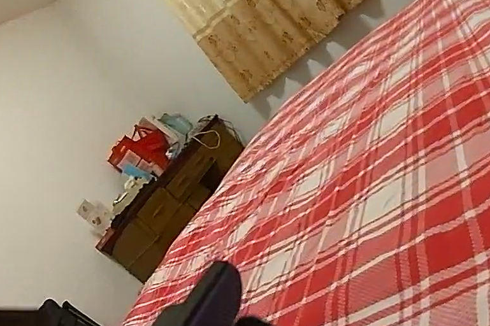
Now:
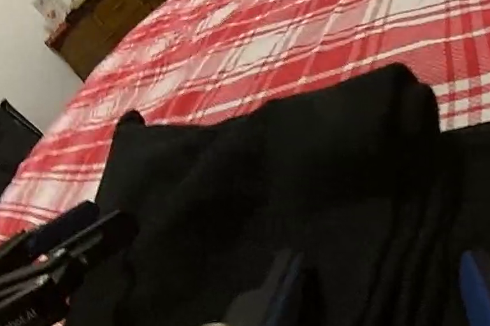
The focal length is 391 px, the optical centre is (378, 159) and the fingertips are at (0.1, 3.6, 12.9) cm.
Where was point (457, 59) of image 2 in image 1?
[404, 269]
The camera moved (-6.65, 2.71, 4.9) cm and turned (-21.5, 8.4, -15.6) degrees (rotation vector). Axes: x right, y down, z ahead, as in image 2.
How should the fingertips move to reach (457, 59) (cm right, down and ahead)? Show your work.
In image 1: (404, 269)
Lens distortion: small
Corrected for the turn = (404, 269) rotated by (21.5, -8.4, 15.6) degrees = (337, 116)
Shift in x = 337 - 457 = -120 px
Pixels from centre = 337 - 378 = -41 px
Depth = (focal length * move right - pixels from centre * move ahead) / shift = (391 * (-6.65) - (-41) * 4.9) / (-120) = (-2600.15 - (-200.9)) / (-120) = -2399.25 / (-120) = 20.0 cm
Right of the camera: about 4.2 cm
Down from the camera: about -5.3 cm
From the fingertips = (right, down, depth) - fingertips = (4.2, -5.3, 20.0) - (0.1, 3.6, 12.9) = (4.1, -8.9, 7.1) cm
Between the fingers? no
